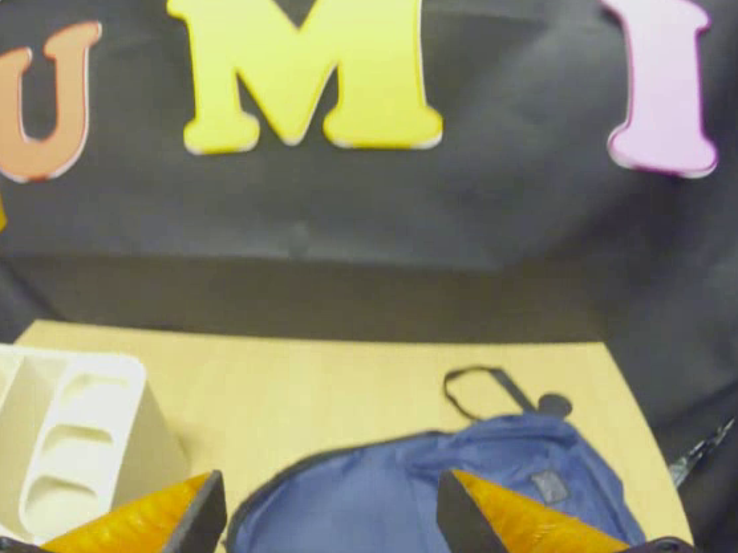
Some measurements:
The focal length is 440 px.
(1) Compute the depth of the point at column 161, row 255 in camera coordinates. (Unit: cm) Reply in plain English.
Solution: The camera's distance to the point at column 161, row 255 comes out to 65.5 centimeters.
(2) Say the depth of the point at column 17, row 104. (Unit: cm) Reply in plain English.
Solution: Relative to the camera, the point at column 17, row 104 sits at a depth of 53.7 centimeters.
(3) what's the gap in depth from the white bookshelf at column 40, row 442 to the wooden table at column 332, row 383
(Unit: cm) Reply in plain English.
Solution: The depth gap between the white bookshelf at column 40, row 442 and the farther wooden table at column 332, row 383 is 35.1 centimeters.
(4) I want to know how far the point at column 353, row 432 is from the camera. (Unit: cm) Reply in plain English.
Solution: From the viewpoint of this photo, the point at column 353, row 432 is 55.2 centimeters away.
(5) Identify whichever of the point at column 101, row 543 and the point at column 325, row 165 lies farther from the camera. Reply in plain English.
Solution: Between the point at column 101, row 543 and the point at column 325, row 165, the more distant from the lens is the point at column 325, row 165.
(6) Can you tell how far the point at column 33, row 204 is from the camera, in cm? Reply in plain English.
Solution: As far as I can tell, the point at column 33, row 204 is 62.4 centimeters from the camera.
